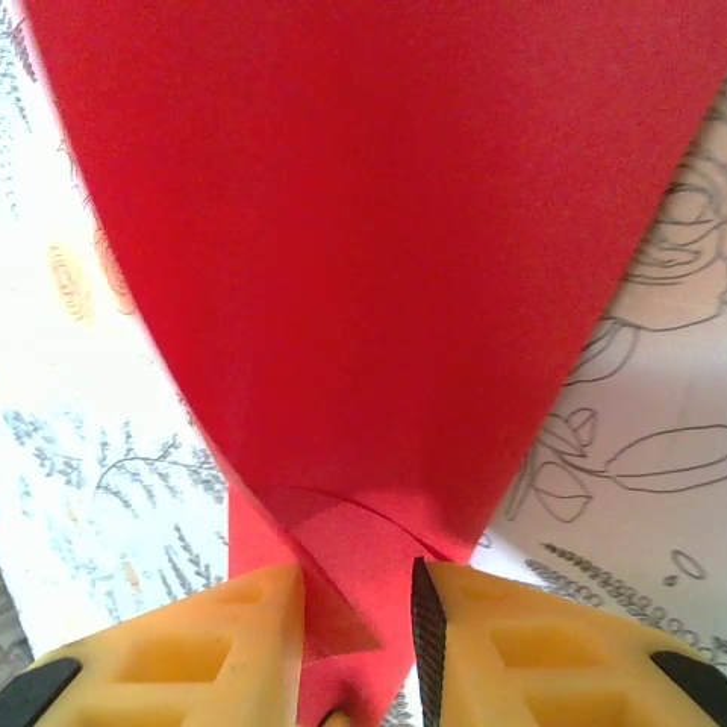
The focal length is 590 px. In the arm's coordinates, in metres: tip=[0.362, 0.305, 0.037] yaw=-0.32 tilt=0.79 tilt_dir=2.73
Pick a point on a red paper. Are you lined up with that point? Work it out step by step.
Red paper: pixel (374, 208)
Spot straight below the gripper: (361, 588)
Gap right in the picture ≈ -0.001 m
Gap up in the picture ≈ 0.058 m
Picture right, in the arm's axes = (cos(yaw), sin(yaw)) = (cos(-0.32), sin(-0.32)) = (0.949, -0.315)
Picture up, in the arm's axes = (-sin(yaw), cos(yaw)) = (0.315, 0.949)
Move = gap right * picture right + gap up * picture up = -0.001 * (0.949, -0.315) + 0.058 * (0.315, 0.949) = (0.017, 0.055) m
Target = tip + move = (0.362, 0.305) + (0.017, 0.055) = (0.379, 0.360) m
Length of the move = sqrt(0.017^2 + 0.055^2) = 0.058 m
Lined up (within 0.02 m)? 0.058 >= 0.02, so no
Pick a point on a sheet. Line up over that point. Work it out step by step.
Sheet: pixel (671, 499)
Spot straight below the gripper: (361, 588)
Gap right in the picture ≈ 0.035 m
Gap up in the picture ≈ 0.021 m
Picture right, in the arm's axes = (cos(yaw), sin(yaw)) = (cos(-0.32), sin(-0.32)) = (0.949, -0.315)
Picture up, in the arm's axes = (-sin(yaw), cos(yaw)) = (0.315, 0.949)
Move = gap right * picture right + gap up * picture up = 0.035 * (0.949, -0.315) + 0.021 * (0.315, 0.949) = (0.040, 0.009) m
Target = tip + move = (0.362, 0.305) + (0.040, 0.009) = (0.402, 0.314) m
Length of the move = sqrt(0.040^2 + 0.009^2) = 0.041 m
Lined up to begin with (within 0.02 m)? 0.041 >= 0.02, so no
